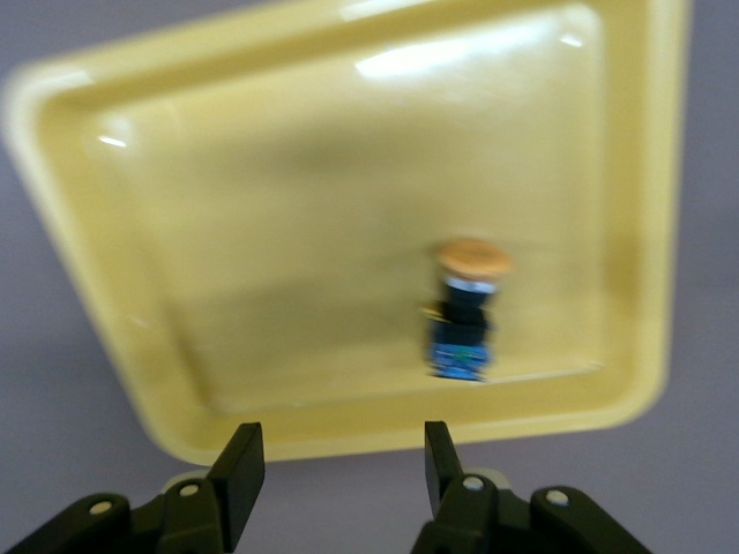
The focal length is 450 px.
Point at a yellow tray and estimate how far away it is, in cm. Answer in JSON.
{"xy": [249, 178], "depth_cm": 26.0}
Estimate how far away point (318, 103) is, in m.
0.241
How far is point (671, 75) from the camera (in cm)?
20.7
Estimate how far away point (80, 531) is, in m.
0.096
